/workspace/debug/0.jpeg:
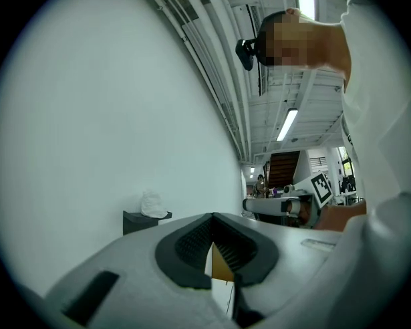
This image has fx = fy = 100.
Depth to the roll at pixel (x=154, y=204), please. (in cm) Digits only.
31.5
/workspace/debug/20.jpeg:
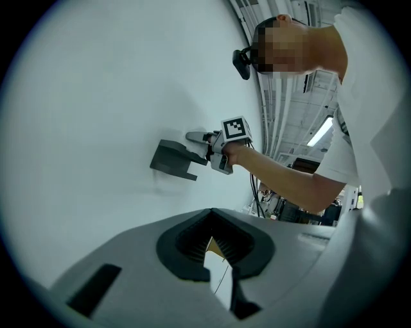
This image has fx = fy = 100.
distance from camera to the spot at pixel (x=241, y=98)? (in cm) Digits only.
76.8
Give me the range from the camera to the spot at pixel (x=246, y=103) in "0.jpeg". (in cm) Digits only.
141.6
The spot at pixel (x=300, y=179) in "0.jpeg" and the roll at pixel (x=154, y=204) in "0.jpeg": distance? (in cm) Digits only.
527.2
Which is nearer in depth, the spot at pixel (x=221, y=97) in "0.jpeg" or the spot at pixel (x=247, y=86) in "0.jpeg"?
spot at pixel (x=247, y=86) in "0.jpeg"
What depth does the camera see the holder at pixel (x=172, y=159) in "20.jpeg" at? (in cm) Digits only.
33.6
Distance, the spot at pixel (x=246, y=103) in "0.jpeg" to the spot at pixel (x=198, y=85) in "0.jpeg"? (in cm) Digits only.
84.5
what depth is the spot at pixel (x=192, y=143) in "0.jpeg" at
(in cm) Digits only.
80.1
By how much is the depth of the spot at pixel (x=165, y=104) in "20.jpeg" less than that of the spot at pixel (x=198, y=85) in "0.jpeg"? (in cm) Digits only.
75.1
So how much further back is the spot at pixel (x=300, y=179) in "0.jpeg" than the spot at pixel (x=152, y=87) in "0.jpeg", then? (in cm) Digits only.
291.8
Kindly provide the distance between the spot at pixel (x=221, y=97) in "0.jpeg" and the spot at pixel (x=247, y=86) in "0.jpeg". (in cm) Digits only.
44.8
